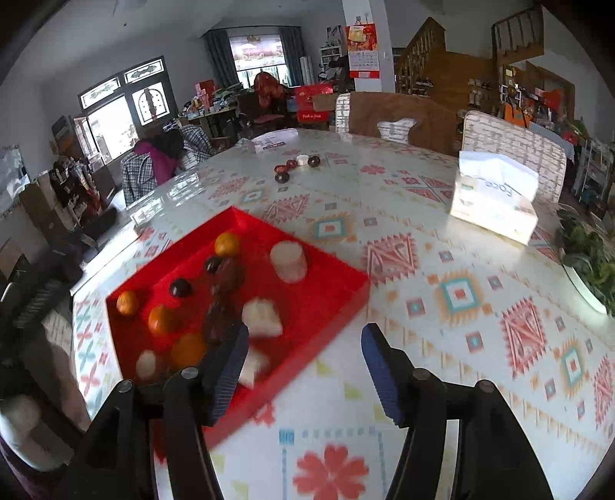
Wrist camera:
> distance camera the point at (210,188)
around 47.3cm
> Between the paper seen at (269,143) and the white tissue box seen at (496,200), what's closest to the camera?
the white tissue box
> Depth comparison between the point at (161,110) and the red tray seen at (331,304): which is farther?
the point at (161,110)
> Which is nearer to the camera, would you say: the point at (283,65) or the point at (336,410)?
the point at (336,410)
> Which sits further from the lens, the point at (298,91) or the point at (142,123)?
the point at (142,123)
